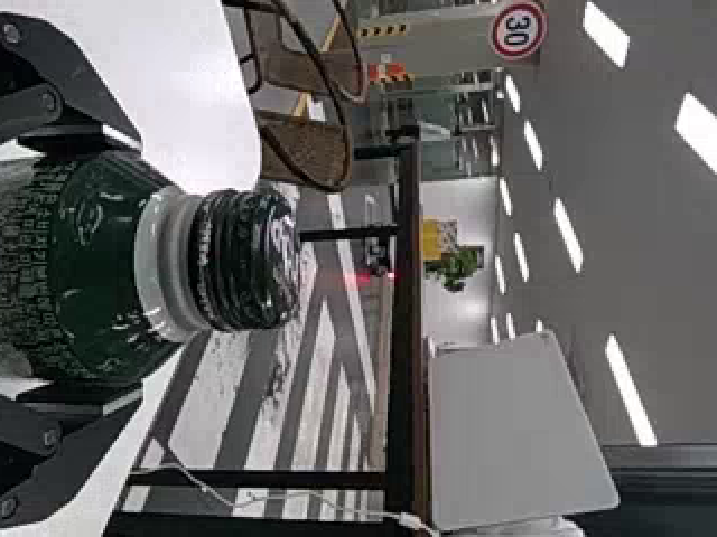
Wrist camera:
Question: how far away is the spot at pixel (630, 30) from the camera in this shot
Use millimeters. Answer in JSON.
Answer: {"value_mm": 3879}

Question: Compute the depth of the dark bottle @ (108, 274) in camera coordinates. Use millimeters. Answer in JSON.
Answer: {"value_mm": 114}

Question: What's the distance to the spot at pixel (160, 139) from the camera position? Use millimeters. Answer in JSON.
Answer: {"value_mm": 309}

Question: Roughly how far is the spot at pixel (19, 330) from the dark bottle @ (108, 274) in the actual scene? Use millimeters. Answer in JSON.
Answer: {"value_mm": 27}

Question: What's the 3D distance the spot at pixel (285, 128) to the spot at pixel (48, 309)? Use millimeters. Answer in JSON.
Answer: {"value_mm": 1423}

Question: Camera-to-spot at pixel (48, 309) range? Use millimeters. Answer in JSON.
Answer: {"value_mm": 112}

Question: I want to know how far the spot at pixel (285, 128) is from the camera. Use millimeters. Answer in JSON.
Answer: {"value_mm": 1460}

Question: Of the spot at pixel (19, 330) and the spot at pixel (406, 245), which sits deeper in the scene? Answer in JSON.
Answer: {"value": "spot at pixel (406, 245)"}

